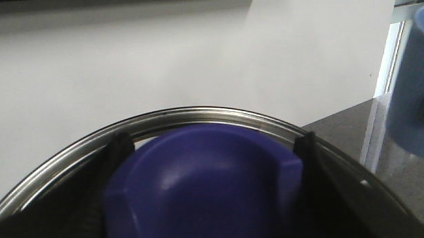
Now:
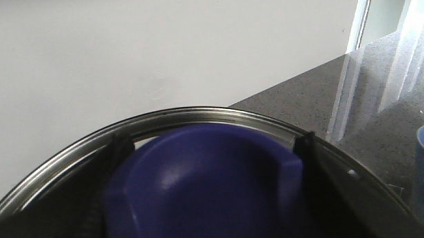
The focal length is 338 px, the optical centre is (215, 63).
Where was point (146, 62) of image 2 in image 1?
[183, 100]
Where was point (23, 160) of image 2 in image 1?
hidden
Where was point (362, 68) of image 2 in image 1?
[391, 112]
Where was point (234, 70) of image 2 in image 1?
[263, 109]
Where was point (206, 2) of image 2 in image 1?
[239, 46]
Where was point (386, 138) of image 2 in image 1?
[415, 185]
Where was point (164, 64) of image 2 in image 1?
[199, 102]
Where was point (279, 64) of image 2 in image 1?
[306, 105]
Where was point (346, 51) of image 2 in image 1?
[374, 96]
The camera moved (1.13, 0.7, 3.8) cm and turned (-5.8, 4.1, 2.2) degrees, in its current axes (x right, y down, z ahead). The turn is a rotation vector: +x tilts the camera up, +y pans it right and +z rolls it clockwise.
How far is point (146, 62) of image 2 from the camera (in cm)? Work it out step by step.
Same point in image 1: (183, 100)
Lens distortion: small
Corrected for the turn = (183, 100) rotated by (5.8, -4.1, -2.2) degrees = (159, 67)
Disparity in x = 159 - 146 = 13 px
Pixels from centre = 159 - 215 = -56 px
Depth = (focal length · move right - pixels from centre · move ahead) / disparity = (338 · 1.13 - (-56) · 3.8) / 13 = (381.94 - (-212.8)) / 13 = 594.74 / 13 = 45.7 cm
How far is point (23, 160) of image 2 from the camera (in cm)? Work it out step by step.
Same point in image 1: hidden, so can't triangulate
Estimated depth ≈ 39.4 cm
